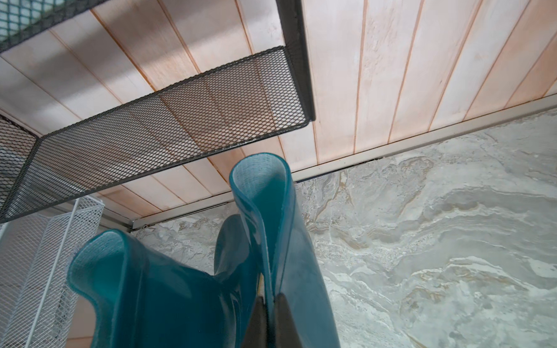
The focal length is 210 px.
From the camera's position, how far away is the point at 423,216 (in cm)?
34.0

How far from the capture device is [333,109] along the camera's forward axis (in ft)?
1.104

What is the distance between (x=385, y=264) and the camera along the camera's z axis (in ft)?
1.049

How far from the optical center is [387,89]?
1.079 feet

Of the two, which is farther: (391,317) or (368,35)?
(391,317)

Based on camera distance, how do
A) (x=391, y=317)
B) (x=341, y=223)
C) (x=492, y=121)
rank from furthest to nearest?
(x=492, y=121) > (x=341, y=223) > (x=391, y=317)

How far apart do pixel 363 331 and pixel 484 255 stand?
19.5 centimetres

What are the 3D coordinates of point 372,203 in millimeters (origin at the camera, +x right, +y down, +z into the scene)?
(160, 48, 368)

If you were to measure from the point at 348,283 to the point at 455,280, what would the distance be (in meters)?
0.139

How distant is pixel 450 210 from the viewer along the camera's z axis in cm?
33.7

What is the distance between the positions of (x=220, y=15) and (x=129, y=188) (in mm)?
341

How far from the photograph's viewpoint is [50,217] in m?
0.349

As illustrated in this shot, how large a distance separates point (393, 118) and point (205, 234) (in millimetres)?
402

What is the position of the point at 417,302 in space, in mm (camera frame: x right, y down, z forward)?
(190, 165, 290)

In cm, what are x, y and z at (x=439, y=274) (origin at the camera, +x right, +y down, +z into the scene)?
(22.6, 13.2, 30.0)

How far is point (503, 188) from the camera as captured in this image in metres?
0.336

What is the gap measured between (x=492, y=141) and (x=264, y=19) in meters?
0.414

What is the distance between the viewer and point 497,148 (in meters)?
0.367

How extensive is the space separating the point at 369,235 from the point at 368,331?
126 millimetres

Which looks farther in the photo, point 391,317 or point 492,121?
point 492,121

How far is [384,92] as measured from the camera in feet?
1.083

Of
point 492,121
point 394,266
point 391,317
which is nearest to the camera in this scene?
point 391,317
